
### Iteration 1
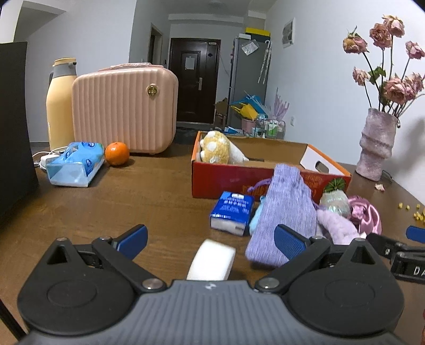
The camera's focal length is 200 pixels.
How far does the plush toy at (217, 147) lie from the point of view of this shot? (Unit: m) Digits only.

0.39

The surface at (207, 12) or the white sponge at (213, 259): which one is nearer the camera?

white sponge at (213, 259)

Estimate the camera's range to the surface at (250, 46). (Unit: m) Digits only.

2.48


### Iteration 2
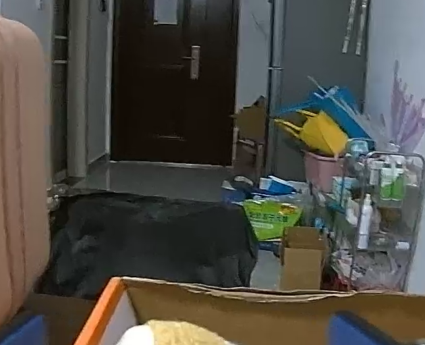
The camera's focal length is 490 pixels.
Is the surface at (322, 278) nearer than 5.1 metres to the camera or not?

Yes

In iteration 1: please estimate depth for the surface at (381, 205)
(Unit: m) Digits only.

0.37

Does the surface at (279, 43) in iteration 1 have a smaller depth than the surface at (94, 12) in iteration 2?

Yes

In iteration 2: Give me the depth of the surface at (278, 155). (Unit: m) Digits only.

2.85

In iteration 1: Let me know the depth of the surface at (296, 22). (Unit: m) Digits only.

1.49

